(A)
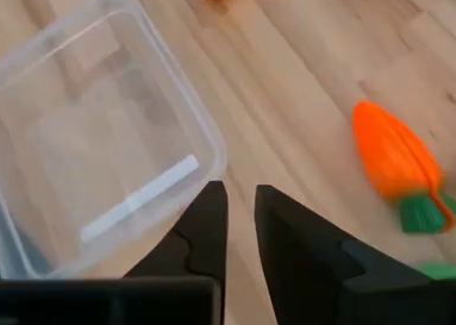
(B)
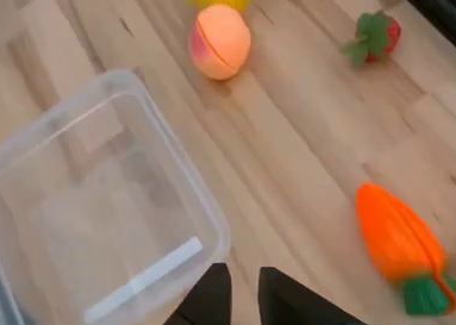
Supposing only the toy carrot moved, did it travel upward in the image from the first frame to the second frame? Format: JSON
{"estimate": "no"}

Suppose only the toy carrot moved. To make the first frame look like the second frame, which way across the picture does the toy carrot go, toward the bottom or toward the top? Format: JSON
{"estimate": "toward the bottom"}

